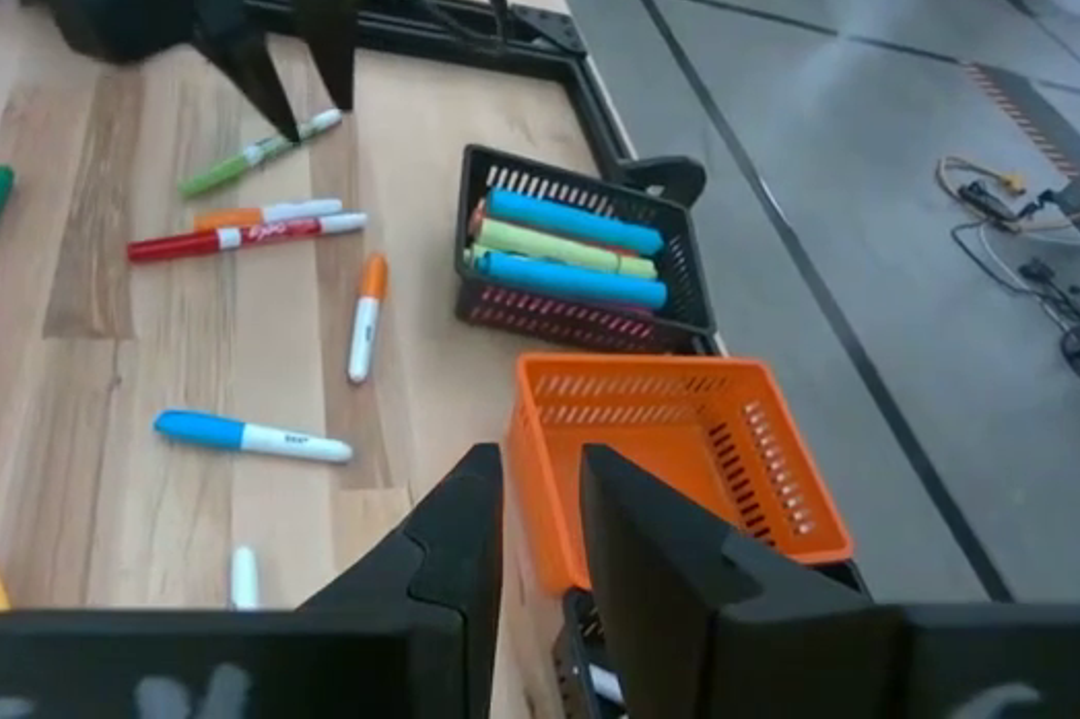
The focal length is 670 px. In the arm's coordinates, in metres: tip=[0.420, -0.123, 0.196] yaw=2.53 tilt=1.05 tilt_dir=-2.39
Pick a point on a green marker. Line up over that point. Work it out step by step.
Green marker: pixel (254, 161)
Going straight down, the gripper lands at: (330, 694)
Error right in the image ≈ -0.088 m
Error up in the image ≈ 0.294 m
Image right, in the arm's axes = (cos(yaw), sin(yaw)) = (cos(2.53), sin(2.53)) = (-0.819, 0.574)
Image up, in the arm's axes = (-sin(yaw), cos(yaw)) = (-0.574, -0.819)
Move = error right × image right + error up × image up = -0.088 × (-0.819, 0.574) + 0.294 × (-0.574, -0.819) = (-0.097, -0.291) m
New position = tip + move = (0.420, -0.123) + (-0.097, -0.291) = (0.323, -0.414) m
Distance to move = √((-0.097)² + (-0.291)²) = 0.307 m
Lined up to begin with (within 0.02 m)? 0.307 ≥ 0.02, so no
